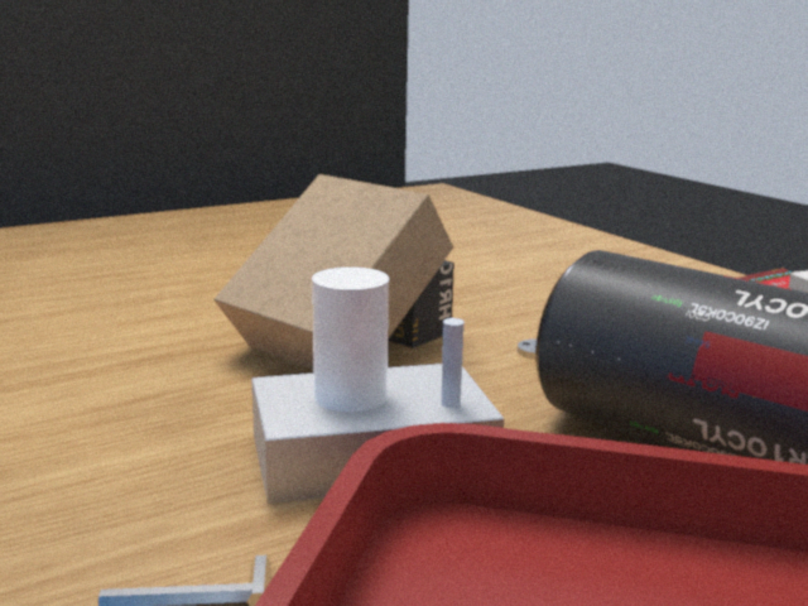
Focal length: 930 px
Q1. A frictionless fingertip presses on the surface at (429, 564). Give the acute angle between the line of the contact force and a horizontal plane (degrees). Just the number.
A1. 90

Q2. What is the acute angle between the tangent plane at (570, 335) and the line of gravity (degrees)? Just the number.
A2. 16

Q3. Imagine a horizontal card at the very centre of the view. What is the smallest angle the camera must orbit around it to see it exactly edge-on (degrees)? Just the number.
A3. 18

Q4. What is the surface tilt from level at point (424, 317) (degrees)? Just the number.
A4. 90

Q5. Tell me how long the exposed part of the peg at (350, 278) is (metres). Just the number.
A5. 0.044

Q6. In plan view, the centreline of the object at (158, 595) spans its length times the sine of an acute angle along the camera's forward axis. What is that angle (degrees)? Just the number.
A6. 6

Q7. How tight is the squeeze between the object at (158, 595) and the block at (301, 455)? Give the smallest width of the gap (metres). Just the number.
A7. 0.038

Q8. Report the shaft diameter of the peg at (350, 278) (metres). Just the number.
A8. 0.026

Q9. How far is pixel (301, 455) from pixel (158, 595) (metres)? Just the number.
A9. 0.068

